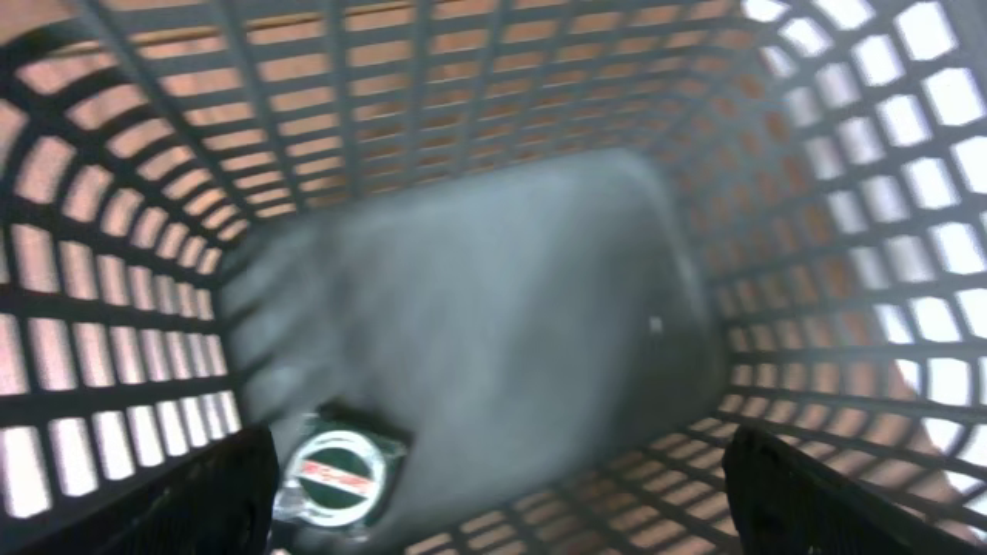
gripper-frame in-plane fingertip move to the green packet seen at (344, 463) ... left by 0.092 metres; down by 0.163 metres
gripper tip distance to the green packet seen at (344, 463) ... 0.241 metres
